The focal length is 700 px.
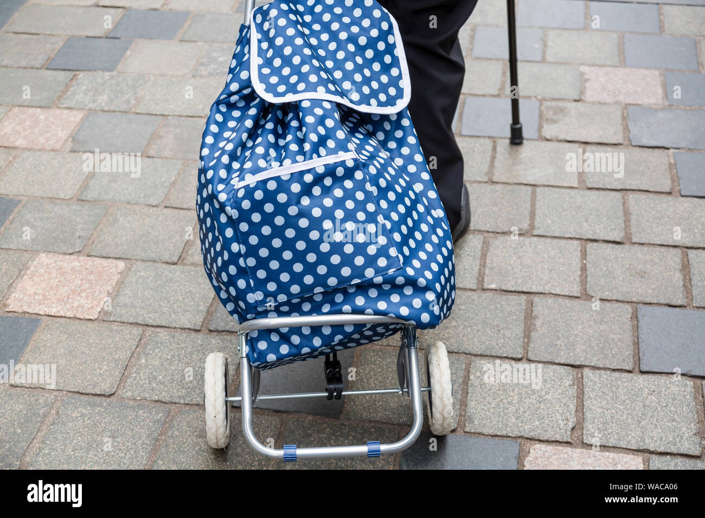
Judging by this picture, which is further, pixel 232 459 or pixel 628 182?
pixel 628 182

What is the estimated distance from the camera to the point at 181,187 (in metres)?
2.85

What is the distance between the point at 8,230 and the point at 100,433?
1080 millimetres

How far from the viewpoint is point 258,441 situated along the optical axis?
1.65m

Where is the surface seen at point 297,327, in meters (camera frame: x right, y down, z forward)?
(-0.12, 0.15, 1.58)

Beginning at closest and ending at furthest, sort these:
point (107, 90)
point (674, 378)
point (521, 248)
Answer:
point (674, 378) < point (521, 248) < point (107, 90)

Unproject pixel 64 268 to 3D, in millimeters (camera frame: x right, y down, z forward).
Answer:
(-1045, 34, 2545)

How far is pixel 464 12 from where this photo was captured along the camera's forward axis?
2.16m

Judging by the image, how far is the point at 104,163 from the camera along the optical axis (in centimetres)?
297

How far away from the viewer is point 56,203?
9.17 ft

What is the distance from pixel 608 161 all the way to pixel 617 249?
516 mm

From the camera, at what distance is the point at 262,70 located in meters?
1.65

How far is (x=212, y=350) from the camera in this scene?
225 cm

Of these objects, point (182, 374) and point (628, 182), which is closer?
point (182, 374)

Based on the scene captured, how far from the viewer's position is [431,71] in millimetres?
2152

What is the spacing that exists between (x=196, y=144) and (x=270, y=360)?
1.66 meters

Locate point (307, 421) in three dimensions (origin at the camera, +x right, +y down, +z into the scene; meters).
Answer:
(-0.13, 0.48, 2.06)

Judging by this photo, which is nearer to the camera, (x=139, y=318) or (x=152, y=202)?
(x=139, y=318)

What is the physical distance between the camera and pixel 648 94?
3143 millimetres

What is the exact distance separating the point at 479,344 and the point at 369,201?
86cm

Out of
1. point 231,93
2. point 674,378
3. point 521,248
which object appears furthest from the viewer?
point 521,248

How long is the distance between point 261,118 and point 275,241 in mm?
336

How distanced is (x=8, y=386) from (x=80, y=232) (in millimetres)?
709
